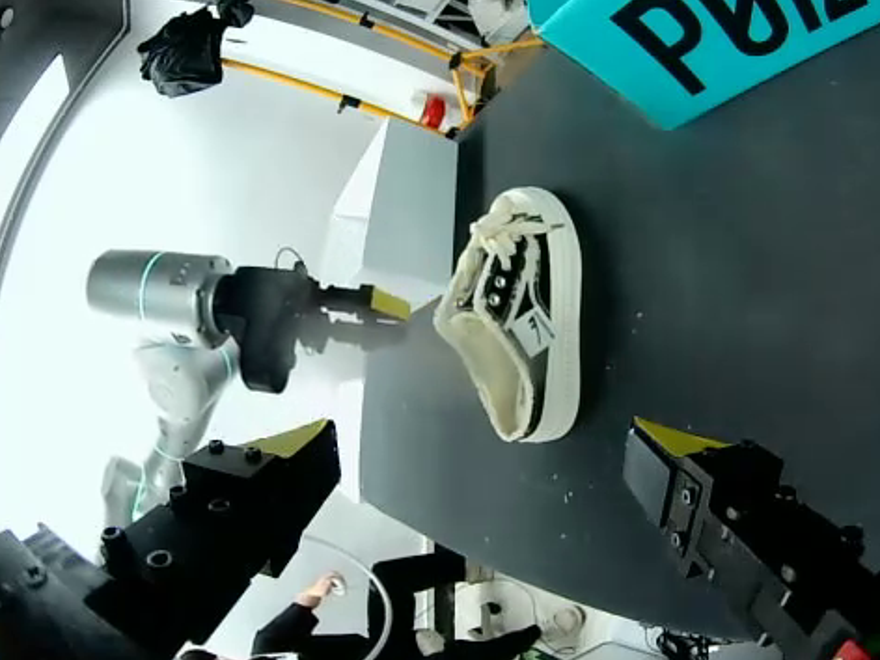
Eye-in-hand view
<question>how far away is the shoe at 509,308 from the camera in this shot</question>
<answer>About 330 mm from the camera.</answer>
